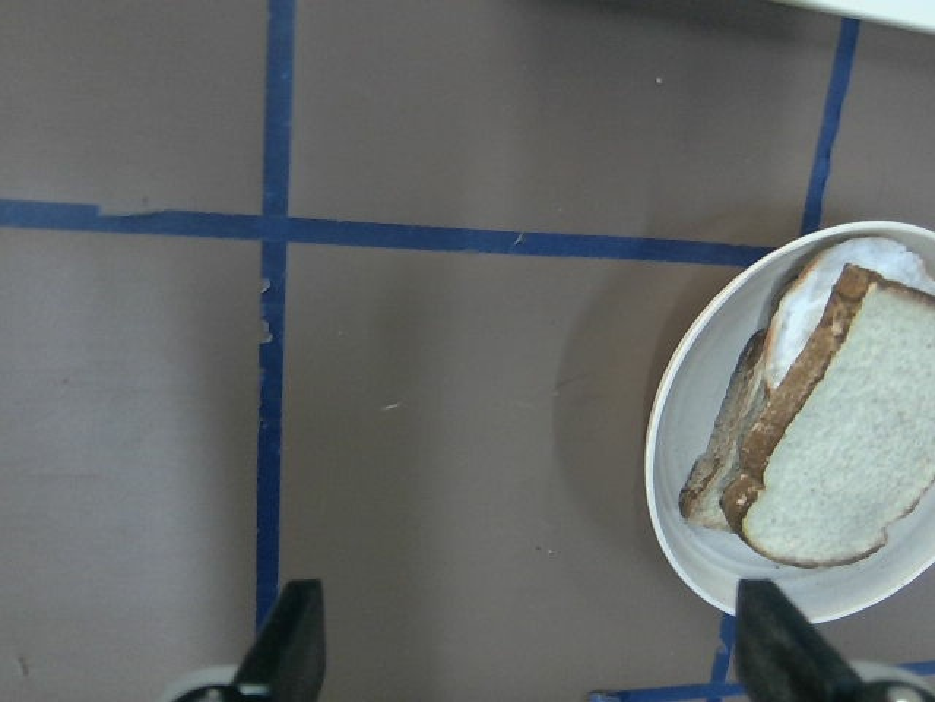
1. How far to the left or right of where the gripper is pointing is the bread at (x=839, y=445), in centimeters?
15.0 centimeters right
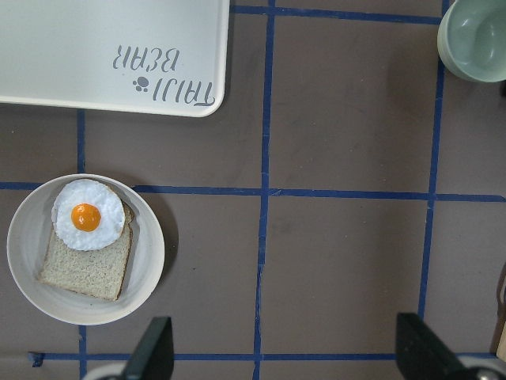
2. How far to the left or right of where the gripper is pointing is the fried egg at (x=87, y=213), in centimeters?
22.3 centimeters left
